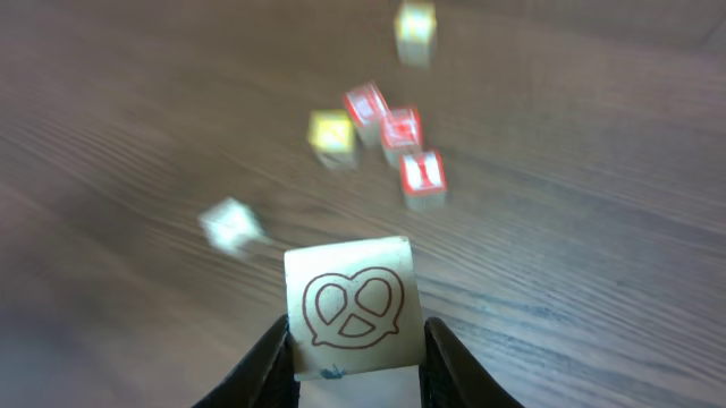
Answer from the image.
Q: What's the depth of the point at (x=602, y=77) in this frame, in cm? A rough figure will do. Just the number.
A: 31
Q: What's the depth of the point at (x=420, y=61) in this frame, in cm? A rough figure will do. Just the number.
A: 36
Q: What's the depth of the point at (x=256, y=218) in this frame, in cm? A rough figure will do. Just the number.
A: 32
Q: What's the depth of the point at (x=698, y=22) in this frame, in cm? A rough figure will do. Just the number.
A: 32
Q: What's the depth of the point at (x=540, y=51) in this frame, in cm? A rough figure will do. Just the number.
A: 33
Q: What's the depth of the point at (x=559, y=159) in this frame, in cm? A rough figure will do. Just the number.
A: 29
